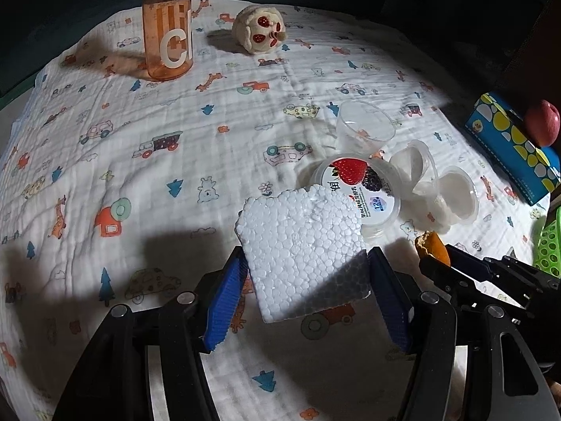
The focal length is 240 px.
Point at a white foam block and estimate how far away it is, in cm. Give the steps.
Position in the image: (302, 242)
Opposite edges: (291, 190), (317, 311)
Size in pixels = √((317 - 291)² + (311 - 190)²) = 124 px
Real size ≈ 6.0 cm
Distance from the camera = focal length × real size / size in pixels = 240 × 6.0 / 124 = 11.6 cm
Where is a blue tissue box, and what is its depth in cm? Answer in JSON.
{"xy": [508, 146], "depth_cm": 32.1}
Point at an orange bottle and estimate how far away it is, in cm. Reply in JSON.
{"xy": [167, 38], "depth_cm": 23.0}
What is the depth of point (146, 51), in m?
0.24
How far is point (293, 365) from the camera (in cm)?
14.3
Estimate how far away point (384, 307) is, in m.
0.09
